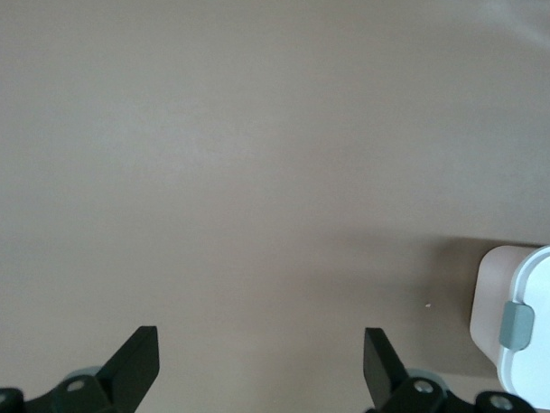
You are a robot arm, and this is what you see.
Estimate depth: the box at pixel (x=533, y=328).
18.4 in
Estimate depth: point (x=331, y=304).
24.9 in
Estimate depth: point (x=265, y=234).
24.6 in
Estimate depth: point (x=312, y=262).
24.7 in
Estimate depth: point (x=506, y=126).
23.7 in
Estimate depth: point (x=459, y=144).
23.9 in
